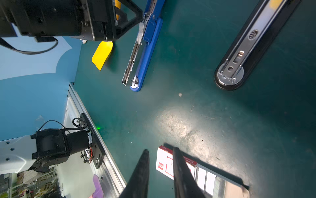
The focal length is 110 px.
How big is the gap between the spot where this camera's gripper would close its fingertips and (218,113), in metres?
0.109

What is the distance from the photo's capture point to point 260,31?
0.112m

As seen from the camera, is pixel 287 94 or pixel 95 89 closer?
pixel 287 94

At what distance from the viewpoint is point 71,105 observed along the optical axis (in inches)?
21.18

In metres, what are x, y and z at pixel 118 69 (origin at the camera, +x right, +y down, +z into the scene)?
(-0.111, -0.057, 0.307)

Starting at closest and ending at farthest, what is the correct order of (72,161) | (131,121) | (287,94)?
(287,94), (131,121), (72,161)

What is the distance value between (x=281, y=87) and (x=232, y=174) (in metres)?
0.116

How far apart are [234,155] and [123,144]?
24.7 cm

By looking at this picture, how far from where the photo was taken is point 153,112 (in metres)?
0.231

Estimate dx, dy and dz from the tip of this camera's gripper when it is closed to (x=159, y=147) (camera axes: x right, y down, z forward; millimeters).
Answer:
(2, 46, 108)

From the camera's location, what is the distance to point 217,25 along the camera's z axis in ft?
0.522

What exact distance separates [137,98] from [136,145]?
0.103m

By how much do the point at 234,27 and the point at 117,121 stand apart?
315mm

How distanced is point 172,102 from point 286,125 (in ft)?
0.460

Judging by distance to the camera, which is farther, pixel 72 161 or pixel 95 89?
pixel 72 161

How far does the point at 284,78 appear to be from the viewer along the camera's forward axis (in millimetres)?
120

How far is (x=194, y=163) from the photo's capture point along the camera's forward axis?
0.171 meters

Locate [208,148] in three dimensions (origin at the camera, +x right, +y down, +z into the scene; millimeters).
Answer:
(74, 80, 166)

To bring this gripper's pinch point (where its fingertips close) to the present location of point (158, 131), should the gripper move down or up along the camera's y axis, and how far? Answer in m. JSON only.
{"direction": "down", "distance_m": 0.025}

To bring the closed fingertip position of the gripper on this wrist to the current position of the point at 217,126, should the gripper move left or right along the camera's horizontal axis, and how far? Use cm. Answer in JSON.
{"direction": "right", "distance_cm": 8.5}

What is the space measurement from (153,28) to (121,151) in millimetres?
292

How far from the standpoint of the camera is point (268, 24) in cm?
11.0

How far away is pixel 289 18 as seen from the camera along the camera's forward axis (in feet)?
0.390

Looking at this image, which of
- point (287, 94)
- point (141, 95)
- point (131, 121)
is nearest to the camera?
point (287, 94)

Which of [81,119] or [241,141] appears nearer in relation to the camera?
[241,141]

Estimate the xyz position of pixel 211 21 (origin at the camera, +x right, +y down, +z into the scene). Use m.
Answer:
(0.078, -0.096, 0.164)

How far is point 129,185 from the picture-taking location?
0.063 meters
